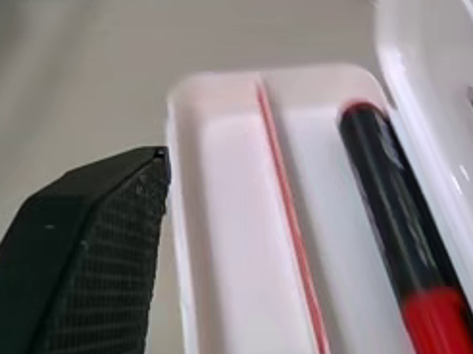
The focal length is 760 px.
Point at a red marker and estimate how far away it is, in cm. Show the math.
Position in the image: (412, 247)
Opposite edges: (385, 266), (439, 246)
Size in pixels = √((439 − 385)² + (266 − 246)²) = 58 px
Physical size ≈ 1.9 cm
Depth = focal length × physical size / size in pixels = 760 × 1.9 / 58 = 24.9 cm
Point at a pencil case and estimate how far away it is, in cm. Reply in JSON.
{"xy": [300, 278], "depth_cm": 25.8}
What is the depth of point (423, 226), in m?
0.254
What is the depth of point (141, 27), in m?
0.357
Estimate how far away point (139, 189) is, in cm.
9.1
